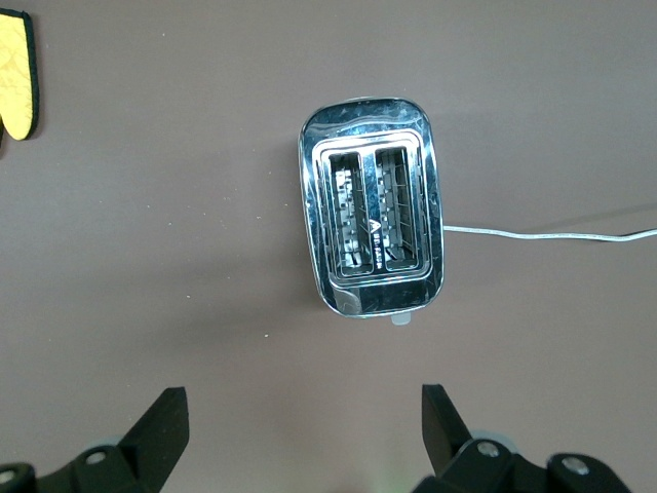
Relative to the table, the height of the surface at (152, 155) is 0 millimetres.
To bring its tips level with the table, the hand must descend 474 millimetres.
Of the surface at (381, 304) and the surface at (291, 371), the surface at (381, 304) is higher.
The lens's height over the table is 628 millimetres.
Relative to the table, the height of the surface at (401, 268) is 176 millimetres.
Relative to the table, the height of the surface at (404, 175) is 171 millimetres.
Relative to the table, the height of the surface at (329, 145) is 182 millimetres.
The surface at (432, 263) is 179 millimetres above the table.
